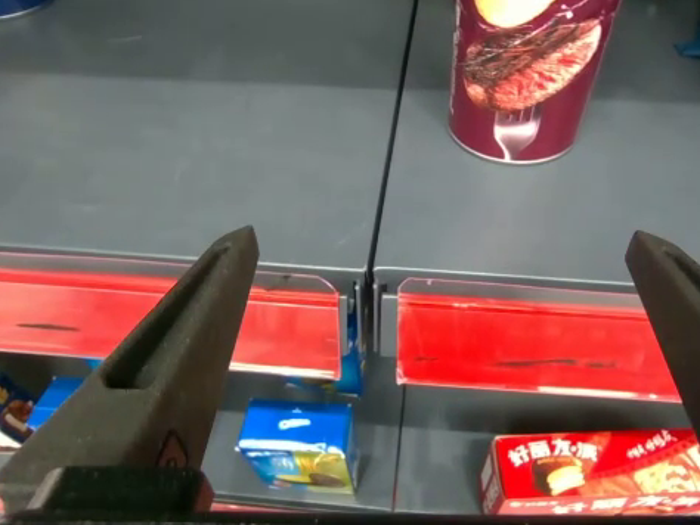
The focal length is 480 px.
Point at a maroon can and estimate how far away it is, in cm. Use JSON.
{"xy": [529, 39], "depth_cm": 20.2}
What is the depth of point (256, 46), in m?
0.322
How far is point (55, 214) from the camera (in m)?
0.227
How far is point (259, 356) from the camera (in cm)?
21.2
